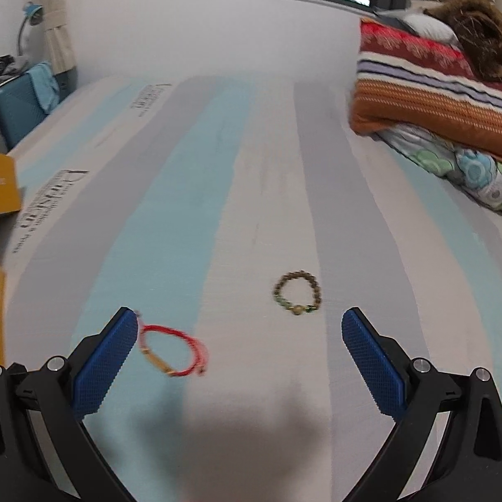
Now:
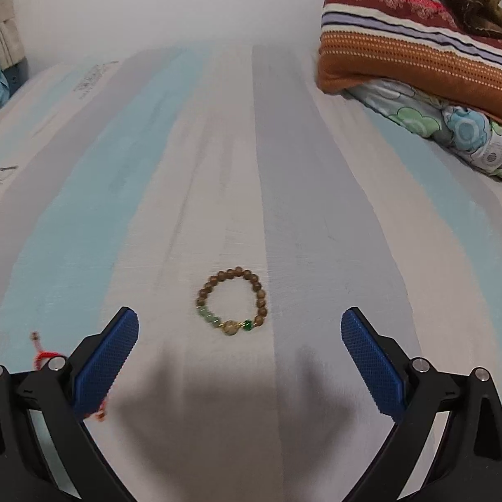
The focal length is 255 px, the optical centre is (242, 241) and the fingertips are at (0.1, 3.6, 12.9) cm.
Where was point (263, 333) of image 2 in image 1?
[319, 315]
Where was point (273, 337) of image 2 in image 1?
[325, 318]
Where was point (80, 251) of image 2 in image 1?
[174, 252]
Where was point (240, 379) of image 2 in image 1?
[302, 348]
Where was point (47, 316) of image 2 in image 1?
[148, 298]
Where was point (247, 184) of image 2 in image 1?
[302, 211]
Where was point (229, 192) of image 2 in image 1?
[289, 217]
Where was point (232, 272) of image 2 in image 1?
[297, 273]
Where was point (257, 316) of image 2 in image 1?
[314, 303]
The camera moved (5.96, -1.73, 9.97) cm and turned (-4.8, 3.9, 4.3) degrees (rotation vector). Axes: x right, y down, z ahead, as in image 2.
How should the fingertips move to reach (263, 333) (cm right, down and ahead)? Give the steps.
In image 1: (319, 315)
Lens distortion: small
Corrected for the turn = (319, 315) rotated by (4.8, -3.9, -4.3) degrees = (303, 286)
Shift in y = 286 − 333 = -47 px
Pixels from centre = 286 − 241 = 45 px
Depth = (focal length × move down − pixels from centre × move ahead) / shift = (255 × (-1.73) − 45 × 9.97) / (-47) = (-441.15 − 448.65) / (-47) = -889.8 / (-47) = 18.9 cm
Right of the camera ≈ 1.7 cm
Down from the camera ≈ 7.2 cm
From the fingertips = (right, down, depth) − fingertips = (1.7, 7.2, 18.9) − (0.1, 3.6, 12.9) = (1.6, 3.6, 6.0) cm
Between the fingers? no
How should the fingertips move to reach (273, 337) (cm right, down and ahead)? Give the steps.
In image 1: (325, 318)
Lens distortion: small
Corrected for the turn = (325, 318) rotated by (4.8, -3.9, -4.3) degrees = (309, 288)
Shift in y = 288 − 337 = -49 px
Pixels from centre = 288 − 241 = 47 px
Depth = (focal length × move down − pixels from centre × move ahead) / shift = (255 × (-1.73) − 47 × 9.97) / (-49) = (-441.15 − 468.59) / (-49) = -909.74 / (-49) = 18.6 cm
Right of the camera ≈ 2.4 cm
Down from the camera ≈ 7.5 cm
From the fingertips = (right, down, depth) − fingertips = (2.4, 7.5, 18.6) − (0.1, 3.6, 12.9) = (2.3, 3.9, 5.7) cm
Between the fingers? no
